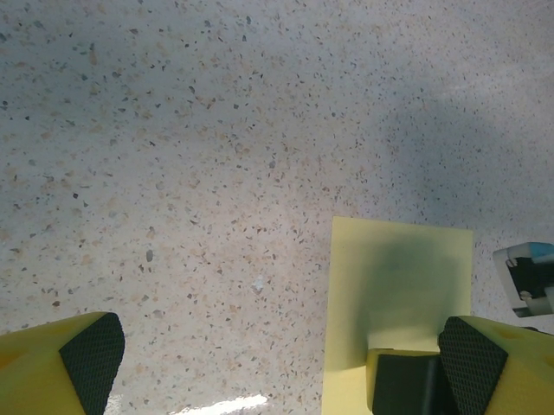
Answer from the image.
Q1. Relative to the hand, does the paper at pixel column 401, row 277 fall on the left or right?
A1. right

Q2. How far is the paper from me, looking through this camera (cm)? Digits only.
A2. 26.7

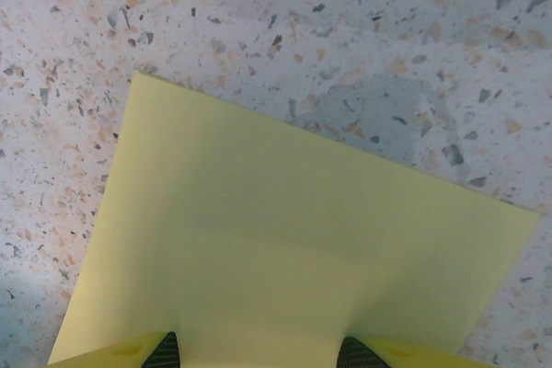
Q3. How far is the paper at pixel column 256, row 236 from me, looking through this camera (cm)? Digits only.
A3. 8.7

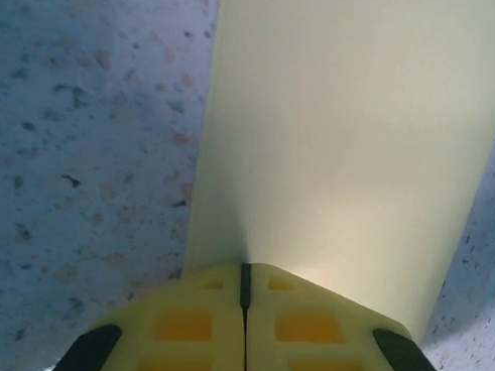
Q4. How far is the paper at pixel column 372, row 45 from me, looking through this camera (cm)? Digits only.
A4. 9.0

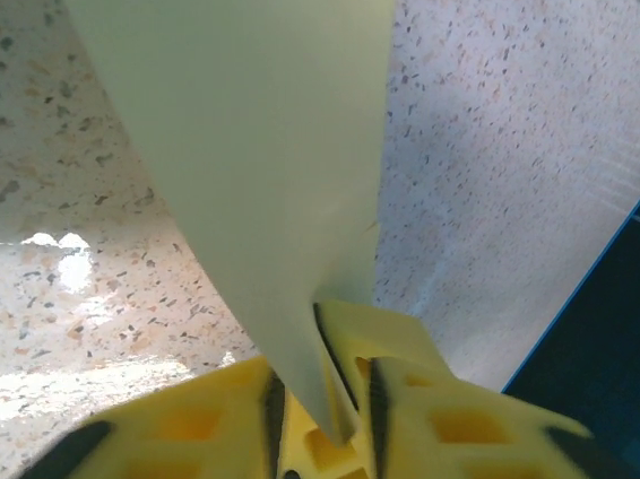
Q5. How far is the paper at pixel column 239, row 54 from me, looking through this camera (cm)? Digits only.
A5. 9.6

